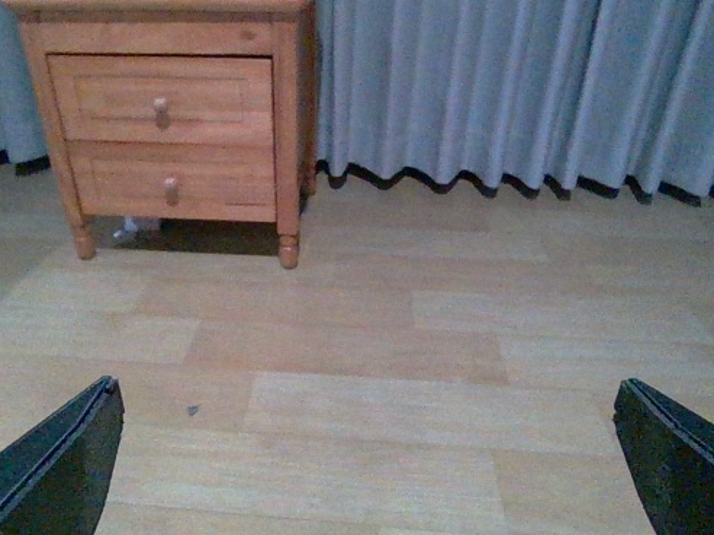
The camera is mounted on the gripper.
### What's the z-distance of pixel [260, 368] from the camera?
About 35.5 inches.

### Is pixel [459, 347] or pixel [383, 99] the nearer one?
Pixel [459, 347].

### Work out whether pixel [624, 213] or pixel [556, 5] is the more distant one.
Pixel [624, 213].

### How far from the camera would you say pixel [483, 144] is?
About 50.0 inches.

